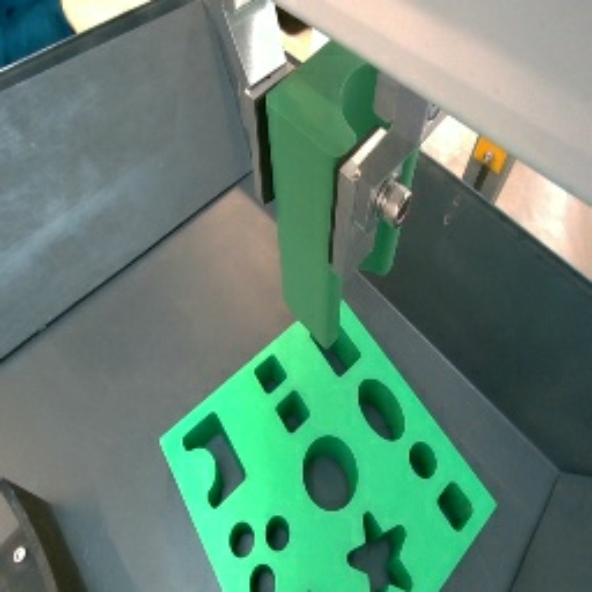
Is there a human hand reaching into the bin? No, there isn't.
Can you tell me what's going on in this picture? A metal gripper holds a green block with a curved notch above a bright green board with variously shaped holes, inside a dark grey bin.
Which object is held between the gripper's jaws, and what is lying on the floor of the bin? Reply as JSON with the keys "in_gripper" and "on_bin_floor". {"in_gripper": "green block with a curved notch", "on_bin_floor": "green board with shaped holes"}
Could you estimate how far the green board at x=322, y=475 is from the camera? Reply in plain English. About 37.4cm.
